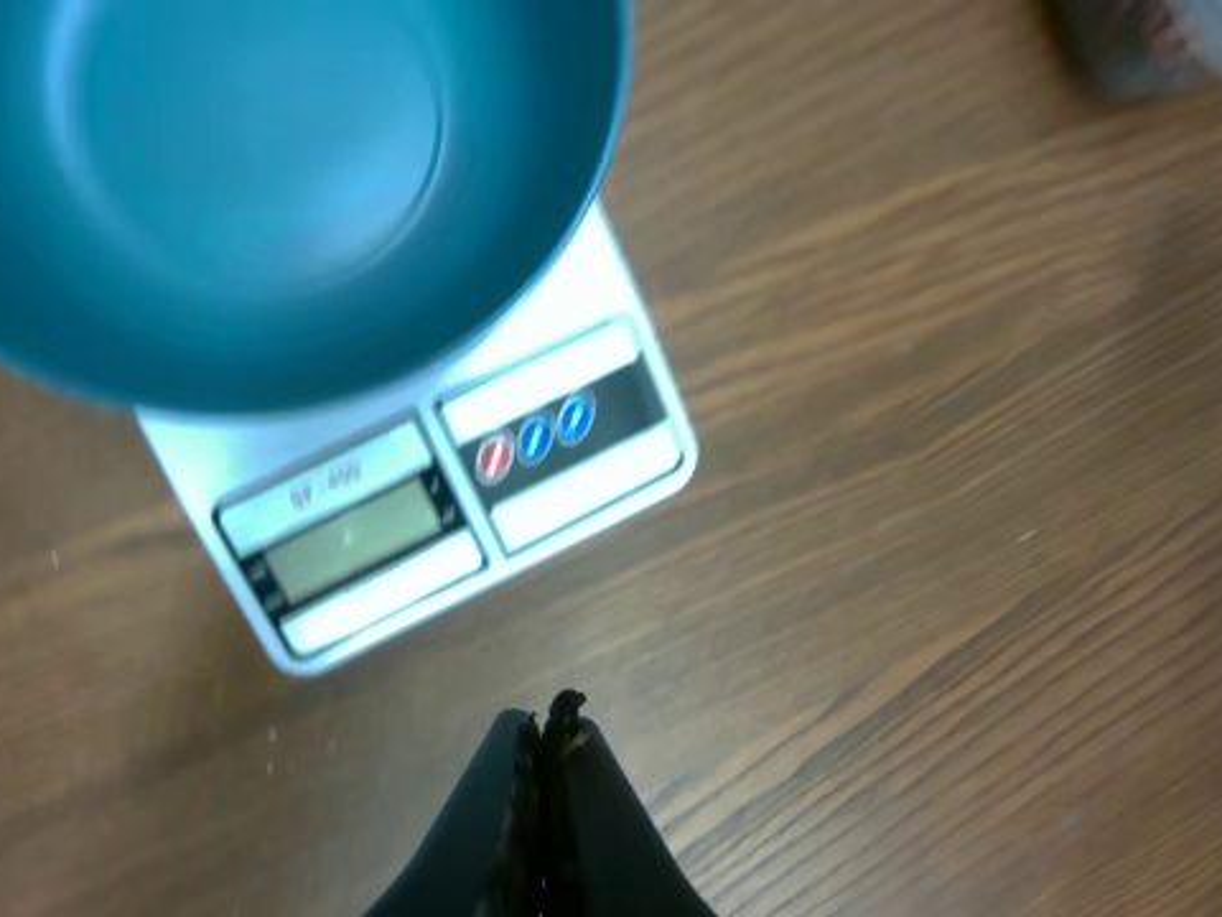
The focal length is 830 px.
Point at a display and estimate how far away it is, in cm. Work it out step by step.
Pixel: (390, 523)
Opposite edges: (276, 580), (431, 504)
Apparent size = √((431 − 276)² + (580 − 504)²) = 173 px
Actual size ≈ 5.2 cm
Depth = focal length × actual size ÷ apparent size = 830 × 5.2 ÷ 173 = 24.9 cm
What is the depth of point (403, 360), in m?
0.18
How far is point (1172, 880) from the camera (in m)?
0.34
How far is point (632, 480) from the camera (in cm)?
27.2
